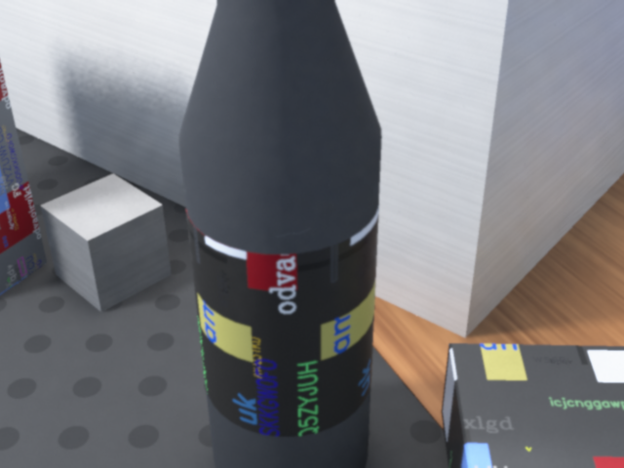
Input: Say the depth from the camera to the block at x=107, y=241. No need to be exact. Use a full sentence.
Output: Measured from the camera, the block at x=107, y=241 is 0.38 metres away.
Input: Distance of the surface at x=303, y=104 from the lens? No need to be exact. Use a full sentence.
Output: Relative to the camera, the surface at x=303, y=104 sits at a depth of 0.22 metres.
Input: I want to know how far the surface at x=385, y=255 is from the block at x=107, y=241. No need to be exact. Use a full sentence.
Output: Going straight from the surface at x=385, y=255 to the block at x=107, y=241 covers 0.13 metres.
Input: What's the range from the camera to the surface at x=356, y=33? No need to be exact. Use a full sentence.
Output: The camera is separated from the surface at x=356, y=33 by 0.34 metres.
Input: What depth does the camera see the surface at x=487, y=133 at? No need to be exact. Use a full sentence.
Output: The range from the camera to the surface at x=487, y=133 is 0.32 metres.
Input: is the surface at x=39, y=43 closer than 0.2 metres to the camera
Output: No.
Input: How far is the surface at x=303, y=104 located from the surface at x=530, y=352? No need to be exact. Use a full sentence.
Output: The distance of the surface at x=303, y=104 from the surface at x=530, y=352 is about 0.15 metres.
